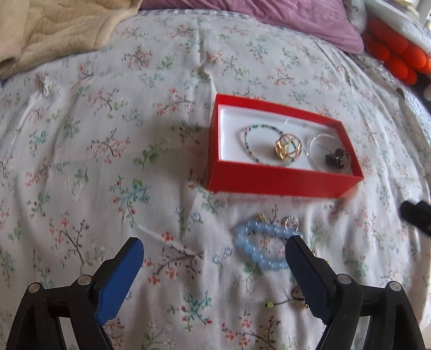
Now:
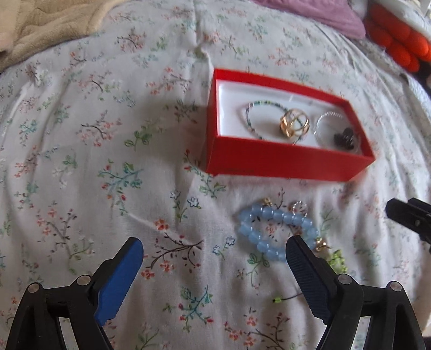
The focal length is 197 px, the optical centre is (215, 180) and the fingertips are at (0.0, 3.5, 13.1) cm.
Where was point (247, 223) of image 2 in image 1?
[243, 236]
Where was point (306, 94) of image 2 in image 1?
[301, 118]
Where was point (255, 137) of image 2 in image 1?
[252, 160]
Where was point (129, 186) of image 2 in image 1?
[138, 201]
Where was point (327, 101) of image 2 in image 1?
[320, 123]
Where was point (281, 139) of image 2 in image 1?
[276, 161]
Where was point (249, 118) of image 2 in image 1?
[247, 142]
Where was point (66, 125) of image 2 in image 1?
[77, 140]
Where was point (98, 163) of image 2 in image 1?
[109, 179]
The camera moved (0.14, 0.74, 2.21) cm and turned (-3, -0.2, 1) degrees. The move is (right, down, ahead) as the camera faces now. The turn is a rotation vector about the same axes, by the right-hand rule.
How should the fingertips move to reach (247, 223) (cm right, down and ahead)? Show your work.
Same point in image 1: (243, 236)
Lens distortion: small
Without the rotation = (243, 236) rotated by (3, 0.2, -1) degrees = (244, 225)
Disparity in x = 244 - 247 = -3 px, too small to triangulate
Depth ≈ 17.4 cm
Right of the camera = (x - centre x) × depth / focal length = (247 - 215) × 17.4 / 197 = 2.8 cm
Down from the camera = (y - centre y) × depth / focal length = (223 - 180) × 17.4 / 197 = 3.8 cm
Offset = (right, down, depth) - fingertips = (2.8, 3.8, 17.4) - (0.0, 3.5, 13.1) = (2.8, 0.3, 4.3) cm
Is that point where the fingertips would close? no
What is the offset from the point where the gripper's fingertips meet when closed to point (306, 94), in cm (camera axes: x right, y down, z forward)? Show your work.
Same point in image 1: (301, 118)
Lens distortion: too large to triangulate
Depth ≈ 20.1 cm
Right of the camera ≈ 10.8 cm
Down from the camera ≈ -10.3 cm
Offset = (right, down, depth) - fingertips = (10.8, -10.3, 20.1) - (0.0, 3.5, 13.1) = (10.8, -13.8, 7.0) cm
Is that point where the fingertips would close? no
